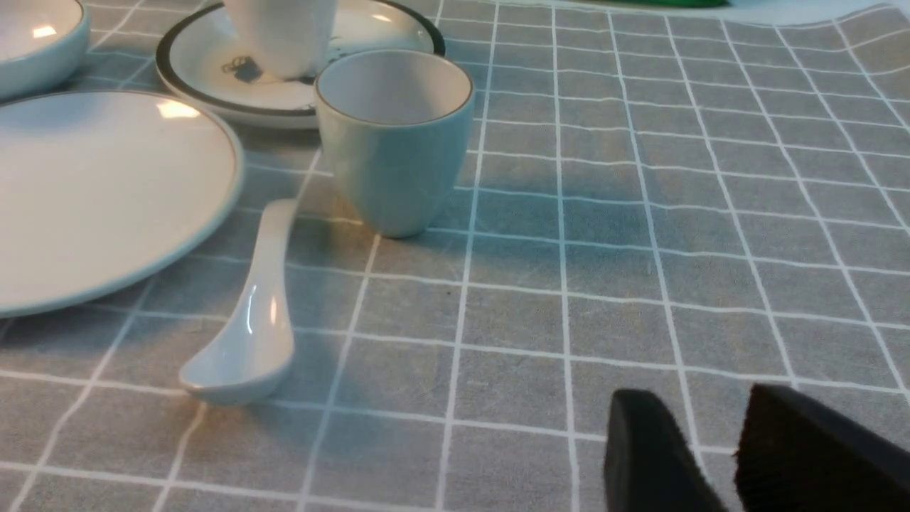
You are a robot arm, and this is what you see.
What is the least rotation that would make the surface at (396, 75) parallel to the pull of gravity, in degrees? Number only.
19
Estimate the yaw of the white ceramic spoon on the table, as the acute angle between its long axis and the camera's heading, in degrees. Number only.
2
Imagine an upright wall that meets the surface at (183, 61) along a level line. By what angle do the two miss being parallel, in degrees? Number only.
51
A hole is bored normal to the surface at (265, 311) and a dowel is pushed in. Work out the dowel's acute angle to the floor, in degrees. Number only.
77
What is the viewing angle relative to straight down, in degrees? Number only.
48
